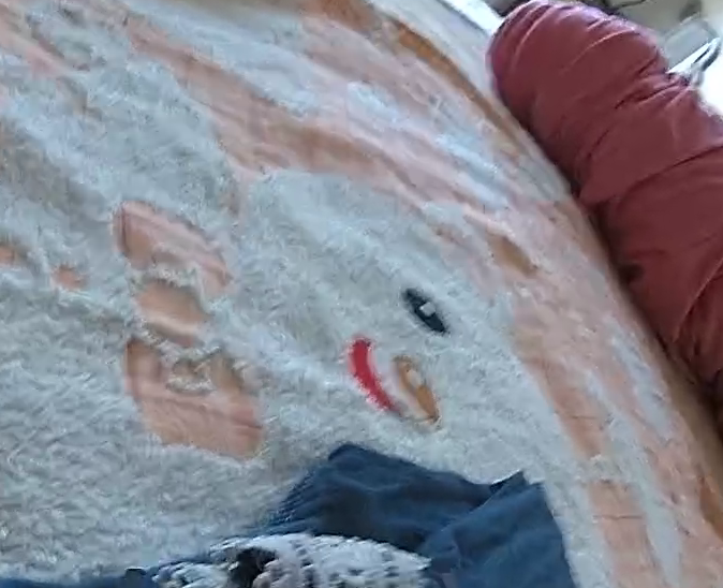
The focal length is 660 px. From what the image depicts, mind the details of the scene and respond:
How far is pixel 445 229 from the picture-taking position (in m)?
0.442

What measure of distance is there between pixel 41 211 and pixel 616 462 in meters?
0.395

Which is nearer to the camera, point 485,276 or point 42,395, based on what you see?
point 42,395

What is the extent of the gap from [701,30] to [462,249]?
3207 millimetres

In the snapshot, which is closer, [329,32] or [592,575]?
[592,575]

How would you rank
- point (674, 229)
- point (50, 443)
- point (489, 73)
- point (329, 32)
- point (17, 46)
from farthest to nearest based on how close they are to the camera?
point (489, 73) → point (674, 229) → point (329, 32) → point (17, 46) → point (50, 443)

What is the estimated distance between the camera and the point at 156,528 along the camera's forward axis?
155mm

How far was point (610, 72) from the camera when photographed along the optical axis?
2.695ft

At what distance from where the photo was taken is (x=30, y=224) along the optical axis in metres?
0.189

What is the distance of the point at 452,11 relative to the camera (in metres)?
1.237

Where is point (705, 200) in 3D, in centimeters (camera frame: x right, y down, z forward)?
(43.2, -13.6, 75.1)

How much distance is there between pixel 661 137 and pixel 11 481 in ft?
2.750

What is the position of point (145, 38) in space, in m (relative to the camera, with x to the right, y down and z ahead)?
(-0.107, -0.139, 0.316)

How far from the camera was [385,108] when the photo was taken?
0.510 metres

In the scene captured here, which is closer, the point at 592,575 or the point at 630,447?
the point at 592,575

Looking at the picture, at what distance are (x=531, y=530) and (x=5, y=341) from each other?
18.9 cm

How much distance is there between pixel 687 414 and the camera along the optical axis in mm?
713

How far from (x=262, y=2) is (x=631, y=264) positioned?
23.01 inches

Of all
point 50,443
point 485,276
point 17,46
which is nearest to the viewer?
point 50,443

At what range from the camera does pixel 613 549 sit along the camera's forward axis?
35.1cm

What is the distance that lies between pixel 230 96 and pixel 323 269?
4.60 inches

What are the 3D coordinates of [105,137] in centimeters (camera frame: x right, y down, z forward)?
(-9.8, -6.5, 24.4)

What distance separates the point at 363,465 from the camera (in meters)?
0.210
